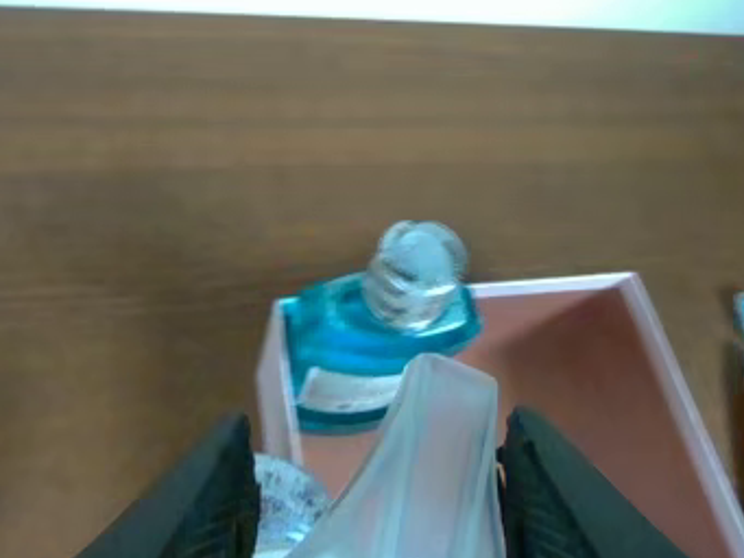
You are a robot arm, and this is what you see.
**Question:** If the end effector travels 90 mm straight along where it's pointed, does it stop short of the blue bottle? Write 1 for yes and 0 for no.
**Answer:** 1

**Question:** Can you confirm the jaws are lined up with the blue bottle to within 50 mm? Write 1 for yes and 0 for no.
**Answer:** 0

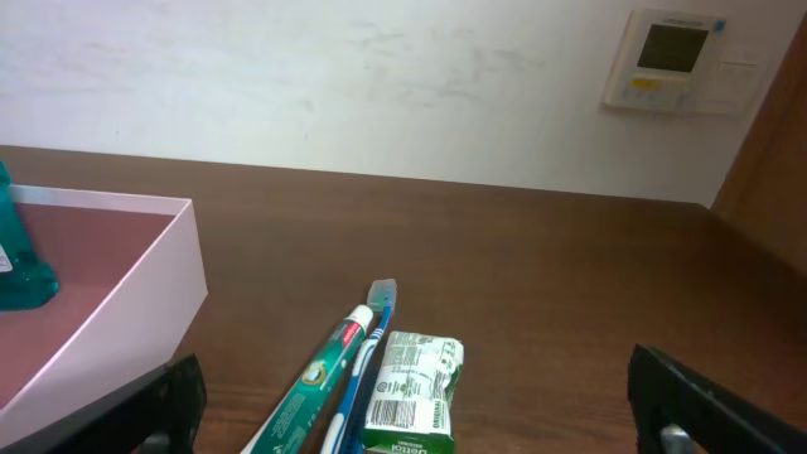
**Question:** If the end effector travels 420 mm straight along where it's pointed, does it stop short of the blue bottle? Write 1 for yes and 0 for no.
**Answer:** 0

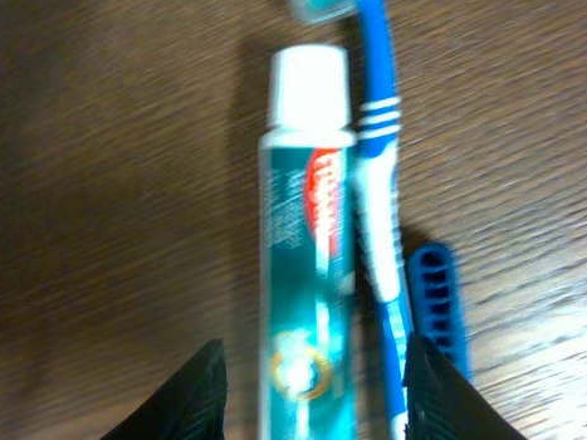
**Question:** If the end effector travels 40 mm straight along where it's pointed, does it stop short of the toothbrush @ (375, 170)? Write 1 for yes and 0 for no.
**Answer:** 0

